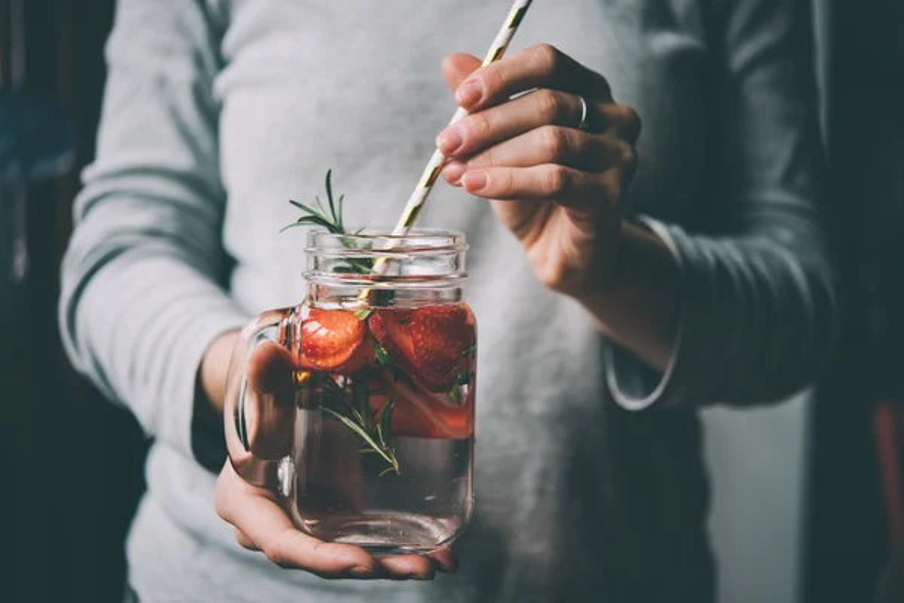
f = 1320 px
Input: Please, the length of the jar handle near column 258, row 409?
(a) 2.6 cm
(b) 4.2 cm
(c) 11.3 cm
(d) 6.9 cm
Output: d
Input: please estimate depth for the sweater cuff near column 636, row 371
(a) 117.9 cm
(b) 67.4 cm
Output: b
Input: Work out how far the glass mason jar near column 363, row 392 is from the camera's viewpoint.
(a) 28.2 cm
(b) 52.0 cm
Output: b
